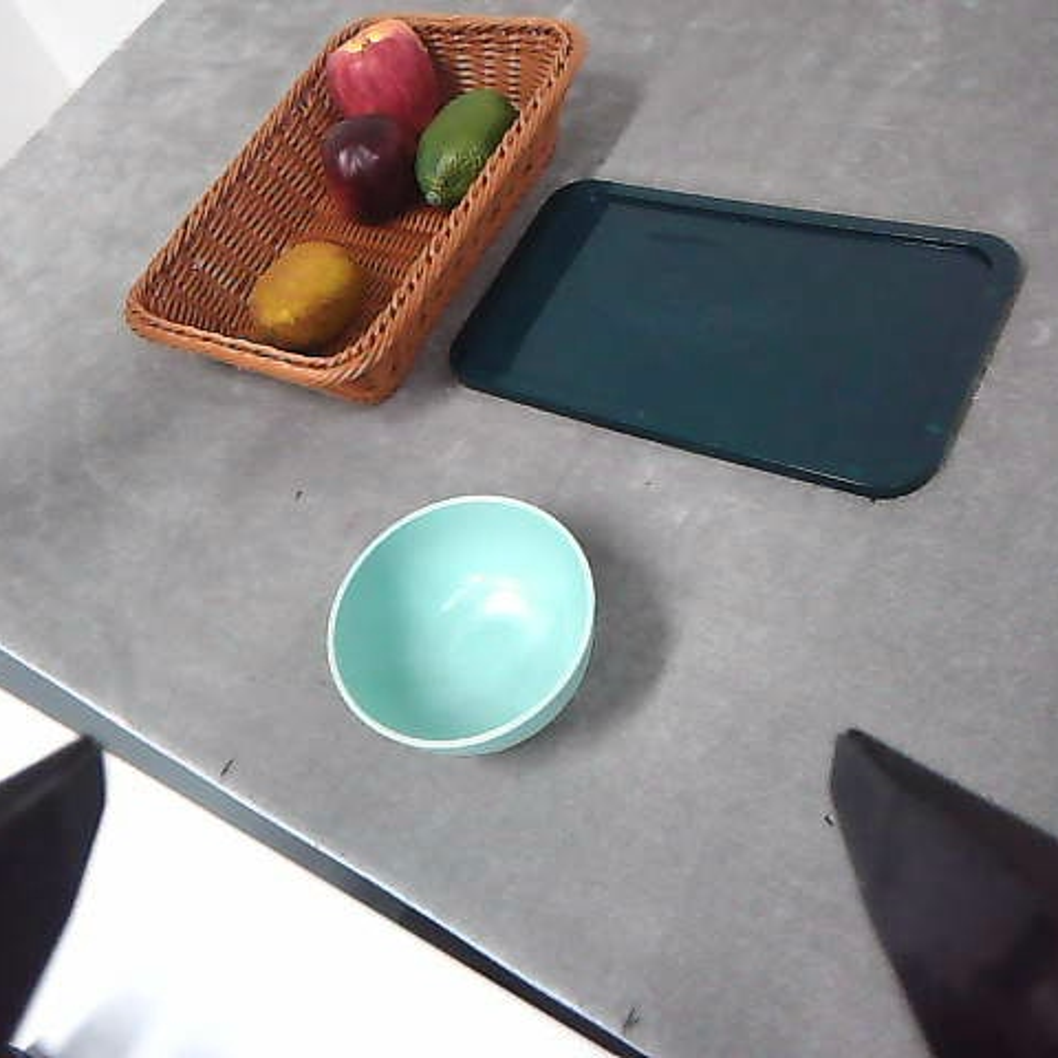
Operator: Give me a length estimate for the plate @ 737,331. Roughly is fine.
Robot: about 27 cm
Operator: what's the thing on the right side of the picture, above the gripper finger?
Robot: it's a dark teal rectangular tray with rounded corners.
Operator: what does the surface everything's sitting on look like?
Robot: it's a flat grey tabletop with a slightly mottled look and a few small dark marks.
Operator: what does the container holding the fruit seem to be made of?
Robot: it looks like woven brown wicker, or plastic made to look like it.
